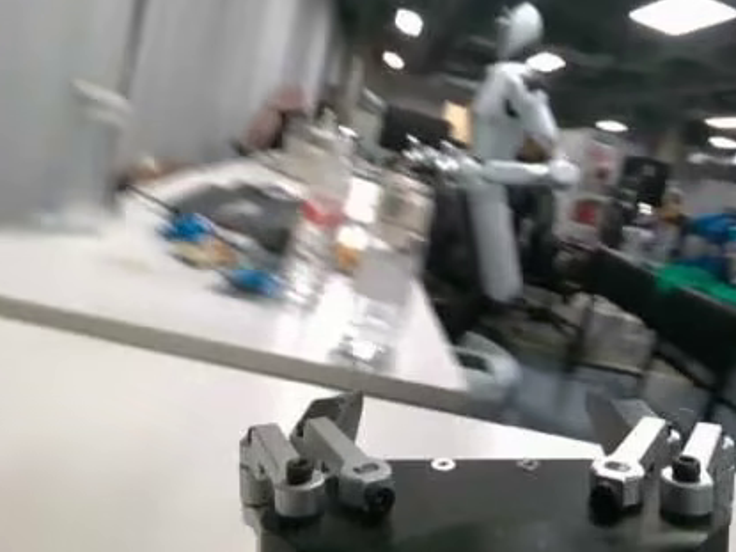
(1) Depth to the spot at column 180, row 213, please.
Solution: Around 1.11 metres
(2) Seen from the camera, which is farther off, the spot at column 112, row 313 or the spot at column 518, row 54?
Solution: The spot at column 518, row 54
(3) What is the distance between the camera and the spot at column 492, row 286?
Solution: Around 2.23 metres
(4) Who's closer to the camera, the spot at column 497, row 126 or the spot at column 396, row 315?
Solution: The spot at column 396, row 315
(5) Range to the spot at column 529, row 181?
Solution: Around 1.98 metres
(6) Distance between the spot at column 396, row 315 and the spot at column 518, row 54 please
Solution: Around 1.77 metres
